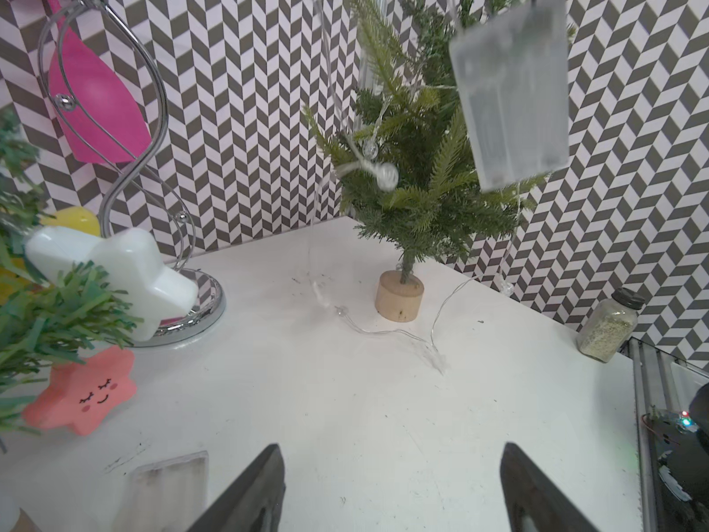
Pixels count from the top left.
Operator: How much is the distance from the spice jar at 610,329 to the table at 342,404?
Robot: About 44.2 cm, straight-line.
Operator: Farther one, the table at 342,404 or the spice jar at 610,329?
Robot: I'd go with the spice jar.
Operator: Tell me the distance between the spot at 591,438 and the spot at 451,297.
Robot: My estimate is 27.5 cm.
Operator: Find which of the spot at 451,297 and the spot at 121,50 lies farther from the camera.
Robot: The spot at 451,297 is farther.
Operator: Could you work out the distance between the spot at 629,270 and the spot at 121,50?
Robot: Looks like 87.5 cm.
Operator: Which object lies further away from the lens, the spot at 496,244 or the spot at 165,356?
Robot: Probably the spot at 496,244.
Operator: Taking the spot at 591,438 as the reference, how far behind it is the spot at 643,36 in depth?
Robot: I'd say 8.2 cm.
Operator: distance camera the spot at 629,270
Robot: Roughly 54.3 cm from the viewpoint.
